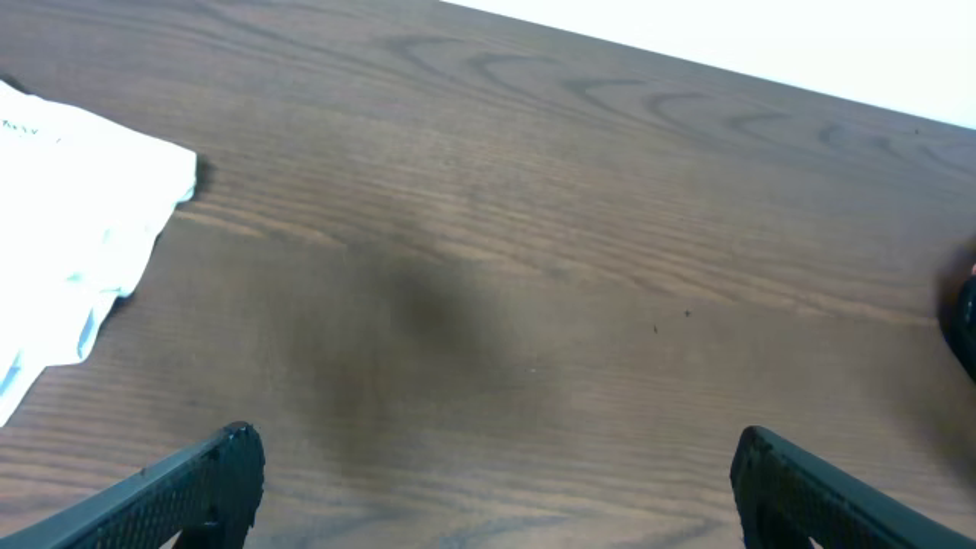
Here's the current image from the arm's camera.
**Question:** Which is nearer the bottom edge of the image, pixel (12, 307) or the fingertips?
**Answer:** The fingertips

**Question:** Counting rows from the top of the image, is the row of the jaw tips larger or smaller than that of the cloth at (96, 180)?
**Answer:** Larger

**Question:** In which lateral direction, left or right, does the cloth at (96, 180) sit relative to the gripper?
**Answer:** Left

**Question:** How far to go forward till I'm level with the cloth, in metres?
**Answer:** 0.246 m

